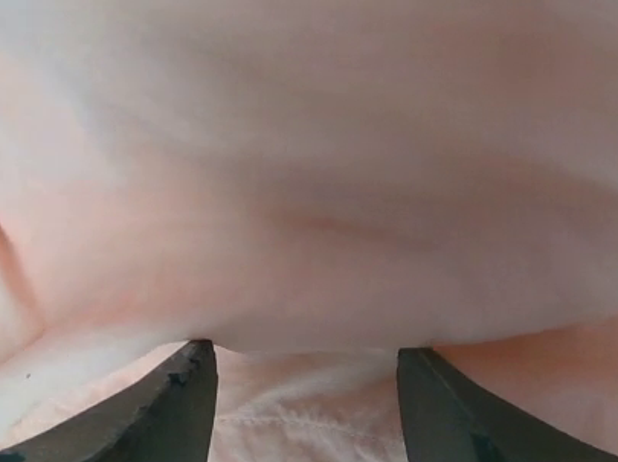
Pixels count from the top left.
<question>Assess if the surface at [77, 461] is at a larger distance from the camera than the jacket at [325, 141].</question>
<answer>No.</answer>
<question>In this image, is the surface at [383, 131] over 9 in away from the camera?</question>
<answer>No.</answer>
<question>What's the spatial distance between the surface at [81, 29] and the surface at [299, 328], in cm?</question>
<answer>About 9.3 cm.</answer>
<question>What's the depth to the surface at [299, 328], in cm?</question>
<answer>About 14.5 cm.</answer>
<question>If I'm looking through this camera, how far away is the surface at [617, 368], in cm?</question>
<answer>About 13.2 cm.</answer>
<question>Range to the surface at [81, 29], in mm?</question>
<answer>About 153 mm.</answer>
